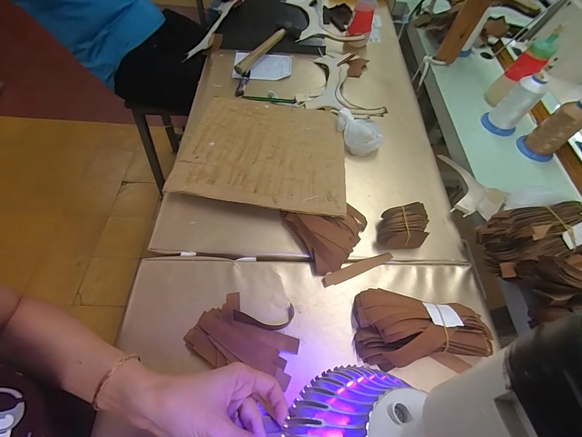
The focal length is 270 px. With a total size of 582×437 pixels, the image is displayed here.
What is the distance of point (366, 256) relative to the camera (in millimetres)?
451

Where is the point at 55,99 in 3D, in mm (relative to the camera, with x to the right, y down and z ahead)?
(-1184, -597, 1364)

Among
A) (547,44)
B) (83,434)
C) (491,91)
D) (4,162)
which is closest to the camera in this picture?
(83,434)

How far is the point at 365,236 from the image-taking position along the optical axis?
46.4 cm

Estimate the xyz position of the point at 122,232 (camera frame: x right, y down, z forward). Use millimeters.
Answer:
(-719, 61, 1155)

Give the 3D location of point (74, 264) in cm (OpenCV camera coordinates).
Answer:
(-84.5, 17.9, 105.7)

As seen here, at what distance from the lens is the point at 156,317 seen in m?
0.379

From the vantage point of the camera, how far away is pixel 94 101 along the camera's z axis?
1.356 m

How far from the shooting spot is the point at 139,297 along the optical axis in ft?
1.278

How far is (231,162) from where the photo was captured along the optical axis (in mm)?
498

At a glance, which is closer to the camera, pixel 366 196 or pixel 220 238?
pixel 220 238

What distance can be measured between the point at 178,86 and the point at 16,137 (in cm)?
113.0

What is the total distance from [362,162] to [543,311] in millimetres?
351

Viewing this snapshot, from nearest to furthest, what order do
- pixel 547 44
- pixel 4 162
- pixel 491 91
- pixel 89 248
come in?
1. pixel 547 44
2. pixel 491 91
3. pixel 89 248
4. pixel 4 162

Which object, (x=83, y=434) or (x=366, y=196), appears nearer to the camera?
(x=83, y=434)

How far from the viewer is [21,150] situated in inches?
49.21

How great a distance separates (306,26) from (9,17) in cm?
124.1

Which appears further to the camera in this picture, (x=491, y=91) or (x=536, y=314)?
(x=491, y=91)

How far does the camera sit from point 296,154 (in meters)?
0.512

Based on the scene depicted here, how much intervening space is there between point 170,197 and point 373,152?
1.283ft

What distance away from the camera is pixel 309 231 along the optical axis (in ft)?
1.412

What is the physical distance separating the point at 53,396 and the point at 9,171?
4.792 ft

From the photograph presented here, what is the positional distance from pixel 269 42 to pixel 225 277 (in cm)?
54.1
